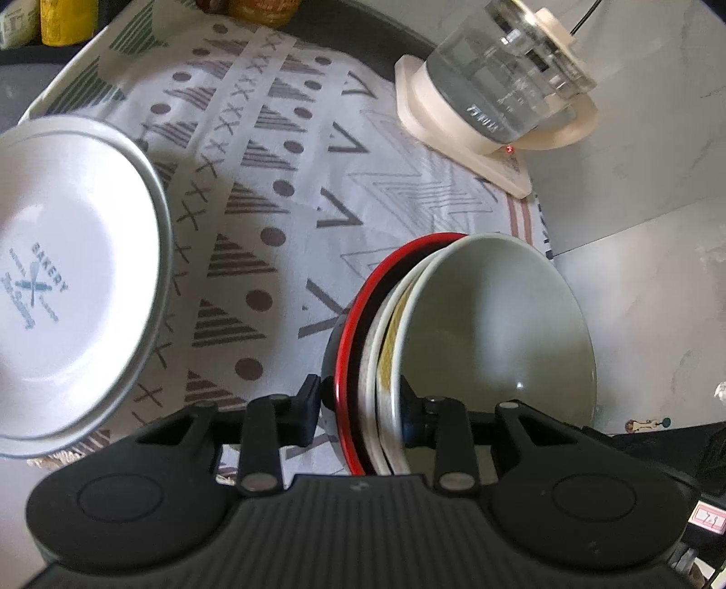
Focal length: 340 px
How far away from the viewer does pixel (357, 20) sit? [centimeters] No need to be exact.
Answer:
33
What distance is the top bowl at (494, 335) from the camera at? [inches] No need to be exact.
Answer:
8
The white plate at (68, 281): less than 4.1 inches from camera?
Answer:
no
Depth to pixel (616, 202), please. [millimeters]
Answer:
656
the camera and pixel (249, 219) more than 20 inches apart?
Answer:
no
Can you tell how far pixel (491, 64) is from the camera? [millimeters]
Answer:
253
